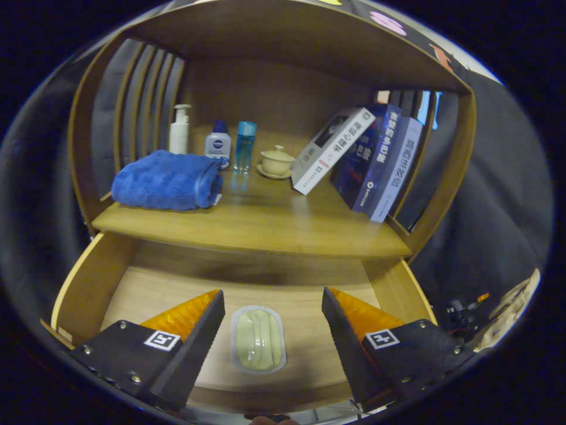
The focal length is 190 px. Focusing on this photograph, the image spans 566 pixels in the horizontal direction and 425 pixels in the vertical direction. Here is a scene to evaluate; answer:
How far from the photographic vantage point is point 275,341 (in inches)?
8.27

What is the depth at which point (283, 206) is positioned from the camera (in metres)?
0.352

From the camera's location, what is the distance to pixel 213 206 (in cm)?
29.7

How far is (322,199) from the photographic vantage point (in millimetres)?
420

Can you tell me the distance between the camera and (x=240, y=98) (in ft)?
1.337

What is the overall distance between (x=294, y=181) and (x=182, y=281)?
12.65 inches

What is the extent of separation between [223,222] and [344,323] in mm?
219

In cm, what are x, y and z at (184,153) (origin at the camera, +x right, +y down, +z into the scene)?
(-23.1, -16.5, 39.7)

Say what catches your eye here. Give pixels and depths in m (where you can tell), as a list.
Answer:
- books (366, 159): 0.355 m
- small sealed packet (258, 340): 0.203 m
- open drawer (89, 289)
- blue towel (167, 180): 0.238 m
- countertop (260, 221): 0.290 m

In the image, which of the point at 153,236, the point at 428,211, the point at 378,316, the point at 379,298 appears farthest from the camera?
the point at 379,298

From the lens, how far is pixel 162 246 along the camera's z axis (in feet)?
1.053

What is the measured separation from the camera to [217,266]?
31.9 centimetres

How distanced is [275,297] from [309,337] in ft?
0.312

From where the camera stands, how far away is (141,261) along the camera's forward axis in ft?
0.899

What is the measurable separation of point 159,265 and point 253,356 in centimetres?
23.5

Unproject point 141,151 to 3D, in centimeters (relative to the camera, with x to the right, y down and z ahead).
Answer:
(-27.9, -14.5, 29.1)

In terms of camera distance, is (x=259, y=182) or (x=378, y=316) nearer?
(x=378, y=316)

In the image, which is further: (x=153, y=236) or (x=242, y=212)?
(x=242, y=212)
